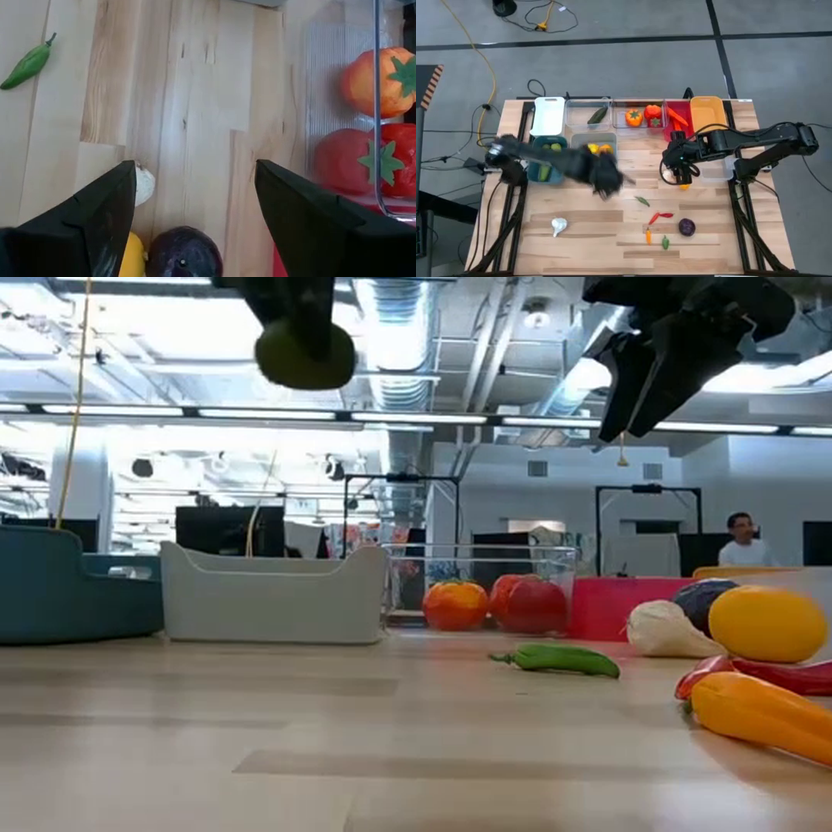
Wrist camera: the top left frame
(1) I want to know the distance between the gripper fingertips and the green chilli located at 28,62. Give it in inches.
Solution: 8.2in
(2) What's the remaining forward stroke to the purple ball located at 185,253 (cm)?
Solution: 7.8cm
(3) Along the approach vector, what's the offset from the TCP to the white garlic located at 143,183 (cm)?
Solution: 10.5cm
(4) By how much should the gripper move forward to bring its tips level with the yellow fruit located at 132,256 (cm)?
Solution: 7.6cm
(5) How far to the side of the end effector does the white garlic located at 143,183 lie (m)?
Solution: 0.033m left
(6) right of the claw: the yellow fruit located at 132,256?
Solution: Nope
